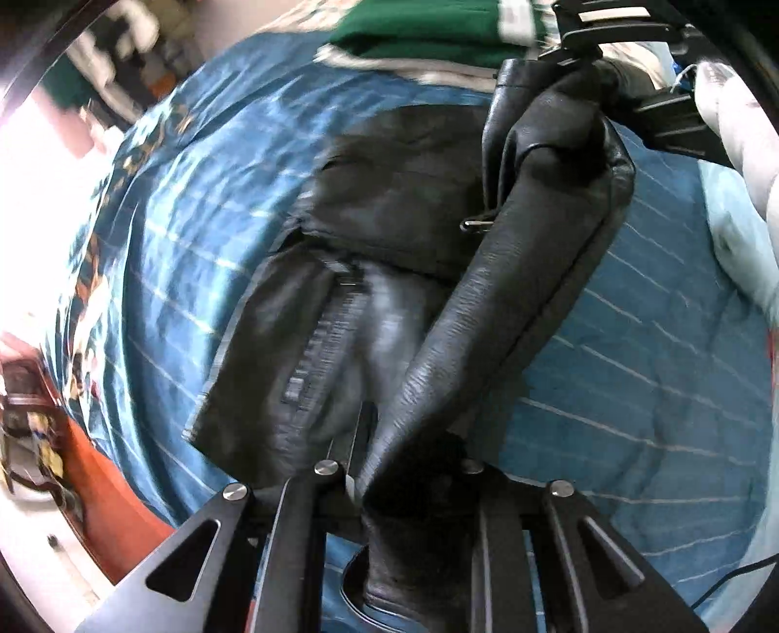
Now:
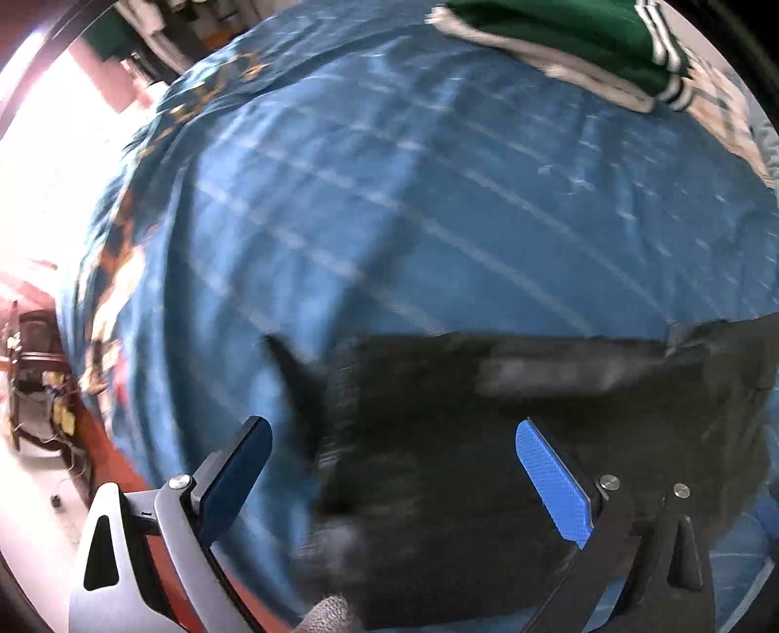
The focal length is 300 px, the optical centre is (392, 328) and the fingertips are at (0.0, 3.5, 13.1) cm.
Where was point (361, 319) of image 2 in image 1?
[248, 297]
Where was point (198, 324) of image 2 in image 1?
[148, 323]
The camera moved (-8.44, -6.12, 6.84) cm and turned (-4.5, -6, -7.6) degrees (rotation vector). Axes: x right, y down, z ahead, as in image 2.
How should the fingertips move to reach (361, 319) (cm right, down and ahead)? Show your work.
Match in image 1: (248, 297)
Lens distortion: too large to triangulate
Depth by eye ≈ 21.5 cm
Right of the camera = (x - centre x) · depth / focal length = (361 - 392) · 21.5 / 300 = -2.2 cm
Down from the camera = (y - centre y) · depth / focal length = (319 - 328) · 21.5 / 300 = -0.6 cm
Offset = (right, down, depth) - fingertips = (-2.2, -0.6, 21.5) - (0.0, 3.5, 13.1) = (-2.2, -4.1, 8.4) cm
Between the fingers? no
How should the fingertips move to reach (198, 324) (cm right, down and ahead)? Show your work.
Match in image 1: (148, 323)
Lens distortion: too large to triangulate
Depth by eye ≈ 22.6 cm
Right of the camera ≈ -17.3 cm
Down from the camera ≈ -0.4 cm
Offset = (right, down, depth) - fingertips = (-17.3, -0.4, 22.6) - (0.0, 3.5, 13.1) = (-17.3, -3.9, 9.5) cm
Between the fingers? no
